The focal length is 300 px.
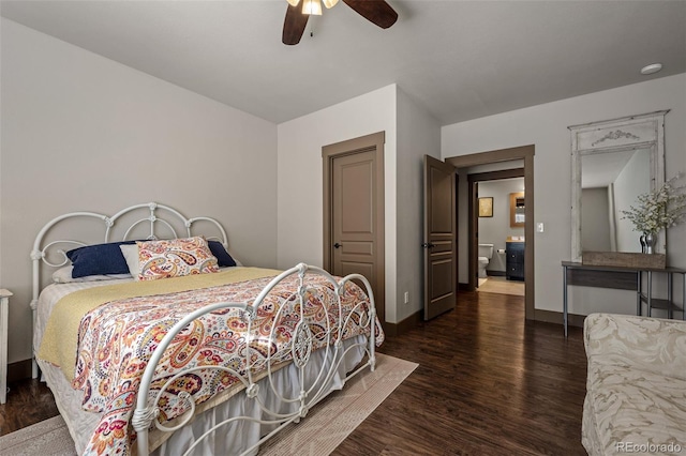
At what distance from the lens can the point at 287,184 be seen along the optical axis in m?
4.14

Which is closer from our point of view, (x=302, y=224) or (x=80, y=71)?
(x=80, y=71)

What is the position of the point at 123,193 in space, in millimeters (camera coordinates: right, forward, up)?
(-2004, 2732, 319)

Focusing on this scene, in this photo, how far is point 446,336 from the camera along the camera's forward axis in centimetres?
305

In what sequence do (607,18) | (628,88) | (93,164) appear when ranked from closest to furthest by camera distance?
(607,18), (93,164), (628,88)

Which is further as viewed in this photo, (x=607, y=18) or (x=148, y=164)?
(x=148, y=164)

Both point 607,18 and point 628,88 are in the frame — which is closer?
point 607,18

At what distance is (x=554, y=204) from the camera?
11.6 feet

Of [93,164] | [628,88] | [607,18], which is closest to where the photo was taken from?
[607,18]

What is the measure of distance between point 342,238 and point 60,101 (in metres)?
2.83

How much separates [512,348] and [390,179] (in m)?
1.98

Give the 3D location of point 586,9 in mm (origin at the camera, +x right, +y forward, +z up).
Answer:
(1669, 2045, 1500)

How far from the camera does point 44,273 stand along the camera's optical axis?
232 centimetres

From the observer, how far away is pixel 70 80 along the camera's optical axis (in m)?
2.46

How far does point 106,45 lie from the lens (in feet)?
8.10

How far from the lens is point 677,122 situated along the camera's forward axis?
292 centimetres

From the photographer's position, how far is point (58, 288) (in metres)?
2.02

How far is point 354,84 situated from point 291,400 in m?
2.88

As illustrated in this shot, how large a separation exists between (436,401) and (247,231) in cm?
286

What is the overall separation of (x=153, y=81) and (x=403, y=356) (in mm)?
3517

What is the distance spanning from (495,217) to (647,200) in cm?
420

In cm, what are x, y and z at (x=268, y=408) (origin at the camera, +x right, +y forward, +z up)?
(-38, 151, -91)

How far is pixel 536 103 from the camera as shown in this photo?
356cm
